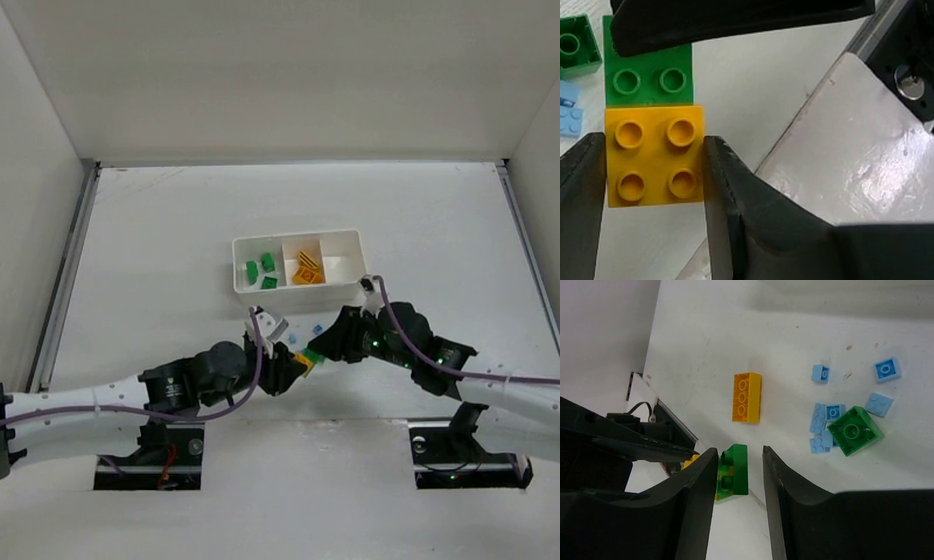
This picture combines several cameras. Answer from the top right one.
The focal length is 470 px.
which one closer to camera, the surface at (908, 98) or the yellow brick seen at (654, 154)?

yellow brick seen at (654, 154)

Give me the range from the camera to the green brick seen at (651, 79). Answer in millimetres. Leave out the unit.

159

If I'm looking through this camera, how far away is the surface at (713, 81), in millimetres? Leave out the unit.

316

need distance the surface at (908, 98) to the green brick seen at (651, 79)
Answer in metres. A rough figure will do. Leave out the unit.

0.28

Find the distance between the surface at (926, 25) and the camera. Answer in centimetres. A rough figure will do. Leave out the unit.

41

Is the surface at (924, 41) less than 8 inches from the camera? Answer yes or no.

No

